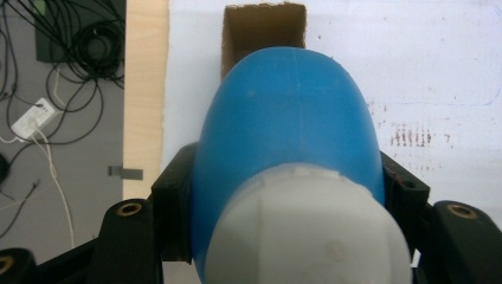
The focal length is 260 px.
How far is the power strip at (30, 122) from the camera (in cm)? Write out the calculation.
Actual span ≈ 21.8 cm
Edges: (18, 135), (50, 104)
Span in pixels = √((50 - 18)² + (135 - 104)²) = 45 px
Distance = focal length × actual span / span in pixels = 260 × 21.8 / 45 = 126.0 cm
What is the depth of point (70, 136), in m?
1.186
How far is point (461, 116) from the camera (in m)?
0.457
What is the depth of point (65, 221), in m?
1.202
